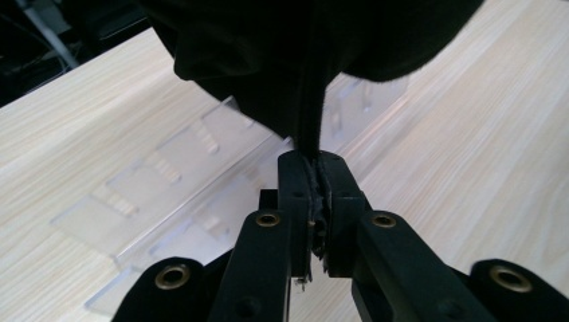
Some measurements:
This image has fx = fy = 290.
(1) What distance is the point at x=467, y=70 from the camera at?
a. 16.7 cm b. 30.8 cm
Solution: b.
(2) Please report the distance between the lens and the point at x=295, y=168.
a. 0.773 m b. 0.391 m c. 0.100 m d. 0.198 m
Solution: c.
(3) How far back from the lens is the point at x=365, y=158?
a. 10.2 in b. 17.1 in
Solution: a.
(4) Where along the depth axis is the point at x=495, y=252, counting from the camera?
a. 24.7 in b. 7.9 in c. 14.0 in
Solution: b.
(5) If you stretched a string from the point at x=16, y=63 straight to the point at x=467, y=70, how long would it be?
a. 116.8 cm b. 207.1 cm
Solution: b.
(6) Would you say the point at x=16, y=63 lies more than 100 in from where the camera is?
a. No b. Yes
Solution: a.
